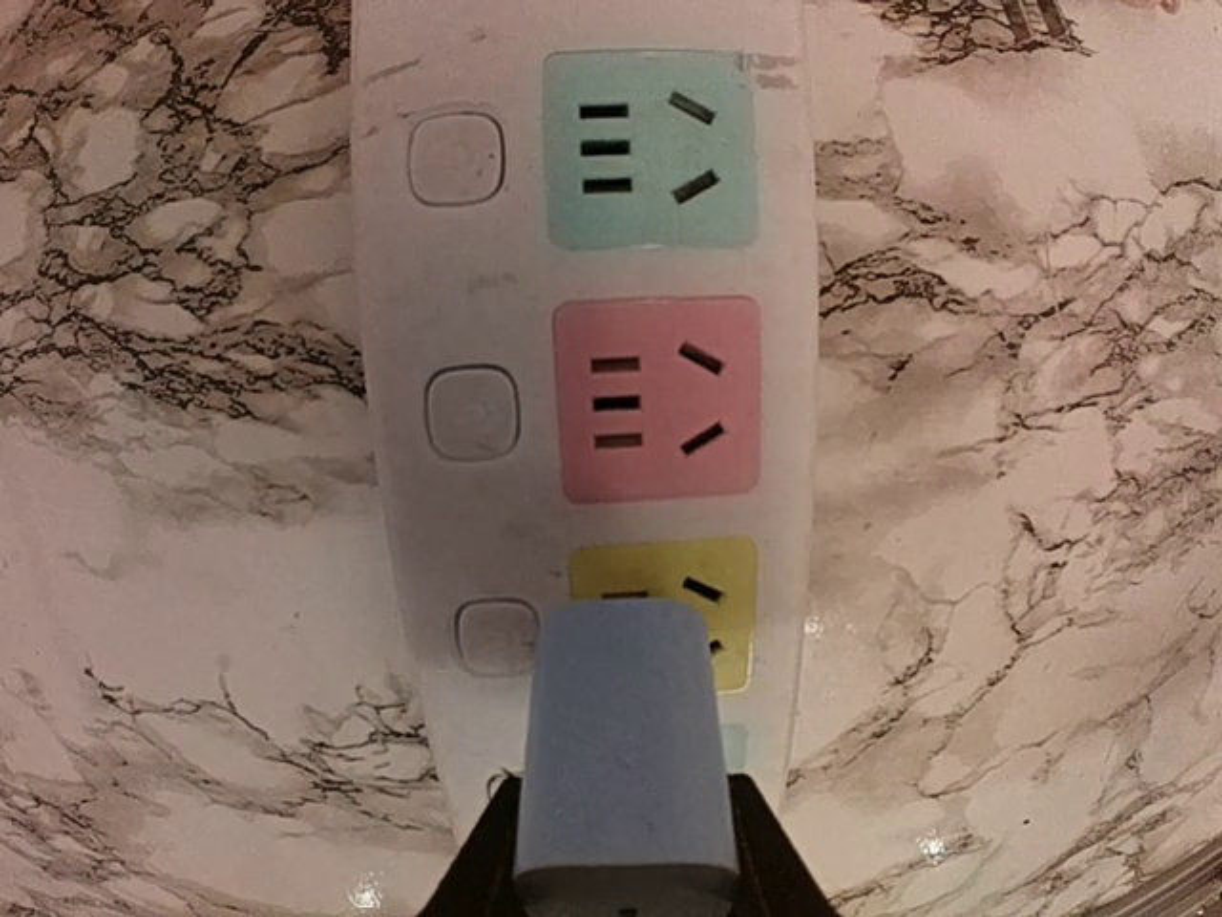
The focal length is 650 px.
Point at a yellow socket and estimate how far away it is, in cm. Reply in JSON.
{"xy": [716, 583], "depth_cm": 11.6}
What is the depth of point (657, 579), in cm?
11.4
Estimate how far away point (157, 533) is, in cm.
13.4
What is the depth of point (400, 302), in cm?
9.8
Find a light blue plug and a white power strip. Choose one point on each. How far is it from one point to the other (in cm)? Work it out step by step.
Light blue plug: pixel (627, 746), depth: about 7.7 cm
White power strip: pixel (392, 287), depth: about 9.7 cm
Offset in the image plane: about 7.5 cm
Depth offset = 9.7 - 7.7 = 2.0 cm
Straight-line distance = sqrt(offset in the image plane^2 + depth offset^2) = sqrt(7.5^2 + 2.0^2) = 7.8 cm
